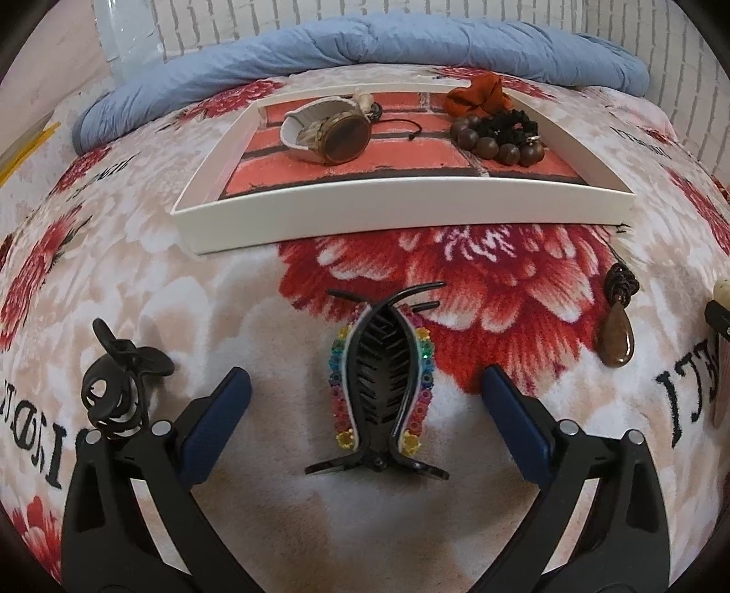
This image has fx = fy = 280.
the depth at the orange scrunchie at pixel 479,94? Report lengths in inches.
~8.8 in
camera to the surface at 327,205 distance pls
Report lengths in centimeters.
~13.8 cm
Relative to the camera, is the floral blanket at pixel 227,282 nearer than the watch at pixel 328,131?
yes
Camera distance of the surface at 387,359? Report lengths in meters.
~0.098 m
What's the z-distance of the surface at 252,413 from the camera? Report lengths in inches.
~4.1 in
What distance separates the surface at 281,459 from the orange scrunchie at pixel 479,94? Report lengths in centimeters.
~33.5 cm
